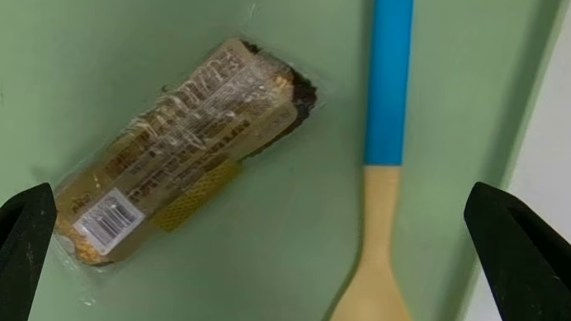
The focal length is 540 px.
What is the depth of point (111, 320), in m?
0.248
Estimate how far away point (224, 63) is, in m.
0.197
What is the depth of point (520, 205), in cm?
10.3
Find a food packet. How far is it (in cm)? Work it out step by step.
Pixel: (243, 101)
Opposite edges: (65, 249), (285, 63)
Size in the image = √((285 − 65)² + (249 − 63)²) = 288 px
Actual size ≈ 11.5 cm
Distance = focal length × actual size / size in the image = 540 × 11.5 / 288 = 21.6 cm
